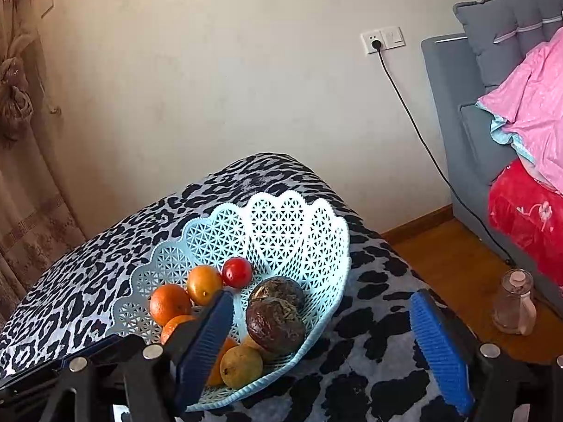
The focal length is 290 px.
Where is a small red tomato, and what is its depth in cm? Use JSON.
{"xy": [235, 271], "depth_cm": 24.6}
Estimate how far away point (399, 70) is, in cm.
101.5
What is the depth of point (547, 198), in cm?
68.9
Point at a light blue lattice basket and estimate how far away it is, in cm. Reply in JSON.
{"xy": [294, 239], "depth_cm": 25.9}
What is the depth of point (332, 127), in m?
1.069
